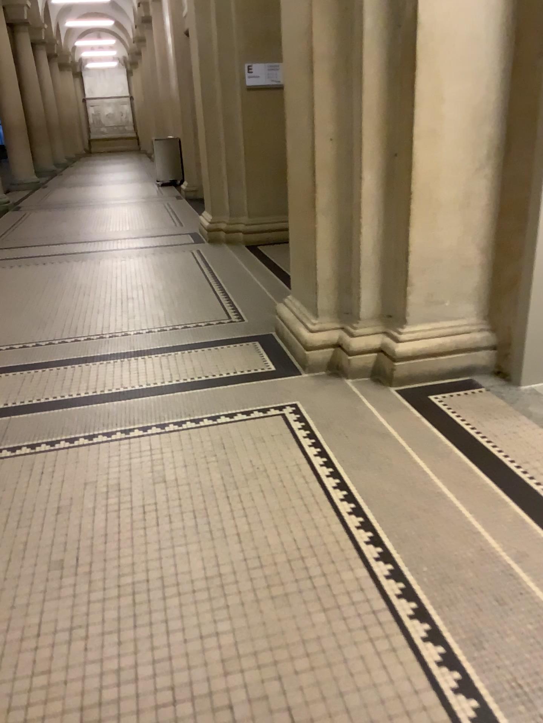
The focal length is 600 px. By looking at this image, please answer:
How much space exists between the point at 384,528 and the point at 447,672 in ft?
1.85

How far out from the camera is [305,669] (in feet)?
4.88

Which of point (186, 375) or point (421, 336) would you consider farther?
point (186, 375)

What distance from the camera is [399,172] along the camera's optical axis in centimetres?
277

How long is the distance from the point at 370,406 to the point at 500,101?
1.50 m

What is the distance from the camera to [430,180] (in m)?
2.74

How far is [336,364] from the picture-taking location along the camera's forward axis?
125 inches

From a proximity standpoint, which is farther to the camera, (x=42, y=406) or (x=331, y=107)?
(x=42, y=406)

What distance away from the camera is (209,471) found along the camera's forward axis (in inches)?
93.3

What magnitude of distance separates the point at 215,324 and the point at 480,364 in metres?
1.78

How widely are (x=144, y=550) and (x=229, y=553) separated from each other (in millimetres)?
279

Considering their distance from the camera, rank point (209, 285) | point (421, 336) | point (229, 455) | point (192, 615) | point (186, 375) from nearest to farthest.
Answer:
point (192, 615) < point (229, 455) < point (421, 336) < point (186, 375) < point (209, 285)

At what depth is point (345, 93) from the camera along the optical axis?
2.80 meters

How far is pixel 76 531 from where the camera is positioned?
2057 mm

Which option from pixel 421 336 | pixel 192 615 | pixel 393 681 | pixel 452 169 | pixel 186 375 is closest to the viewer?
pixel 393 681

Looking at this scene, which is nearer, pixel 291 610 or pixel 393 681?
pixel 393 681

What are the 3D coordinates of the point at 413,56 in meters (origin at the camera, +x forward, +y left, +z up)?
(2.54, -0.61, 1.27)

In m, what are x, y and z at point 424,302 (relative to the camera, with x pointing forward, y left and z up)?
(2.97, -0.77, 0.26)

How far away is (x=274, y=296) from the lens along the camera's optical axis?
14.9 feet

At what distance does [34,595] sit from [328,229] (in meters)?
2.09

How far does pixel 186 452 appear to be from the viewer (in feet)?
8.28

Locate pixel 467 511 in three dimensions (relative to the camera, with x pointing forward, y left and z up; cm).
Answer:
(204, -67, -54)

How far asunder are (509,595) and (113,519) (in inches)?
51.2
